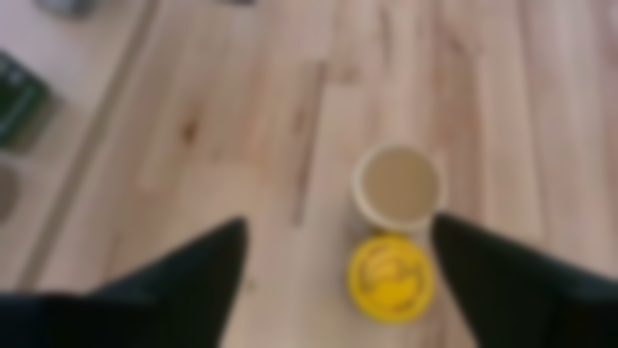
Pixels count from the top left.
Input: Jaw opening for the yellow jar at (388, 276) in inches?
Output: Probably around 1.9 in.
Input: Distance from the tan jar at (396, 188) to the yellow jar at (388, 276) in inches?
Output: Around 2.1 in, point to point.
